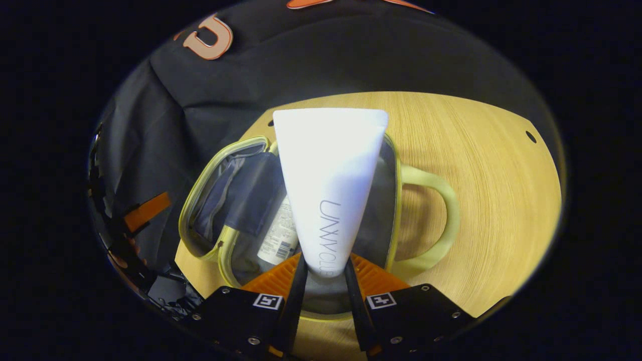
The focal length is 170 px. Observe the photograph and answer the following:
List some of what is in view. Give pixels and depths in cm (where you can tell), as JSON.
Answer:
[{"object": "bottle", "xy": [276, 235], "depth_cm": 21.1}, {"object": "white tube", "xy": [331, 175], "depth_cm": 6.4}, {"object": "open suitcase", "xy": [392, 199]}]

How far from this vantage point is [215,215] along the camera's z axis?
26.3cm

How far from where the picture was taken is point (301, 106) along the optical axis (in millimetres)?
479

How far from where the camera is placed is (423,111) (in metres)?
0.29

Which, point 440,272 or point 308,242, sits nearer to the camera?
point 308,242

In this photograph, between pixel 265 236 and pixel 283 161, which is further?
pixel 265 236

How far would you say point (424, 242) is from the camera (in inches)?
6.73

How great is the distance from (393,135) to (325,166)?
283mm

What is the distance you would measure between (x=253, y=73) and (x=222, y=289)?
60.7 cm

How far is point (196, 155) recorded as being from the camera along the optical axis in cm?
73.8

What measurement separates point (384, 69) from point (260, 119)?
487 mm

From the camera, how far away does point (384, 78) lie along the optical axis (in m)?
0.33

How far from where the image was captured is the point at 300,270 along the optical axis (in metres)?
0.11

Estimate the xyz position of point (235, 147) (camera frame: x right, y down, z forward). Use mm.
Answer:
(-209, -103, 333)

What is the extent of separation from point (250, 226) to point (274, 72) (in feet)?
1.64

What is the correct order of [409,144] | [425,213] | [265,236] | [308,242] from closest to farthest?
[308,242]
[425,213]
[265,236]
[409,144]

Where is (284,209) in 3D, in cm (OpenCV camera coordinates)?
(-5.8, 4.1, 23.4)

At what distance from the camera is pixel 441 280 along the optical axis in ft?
0.42
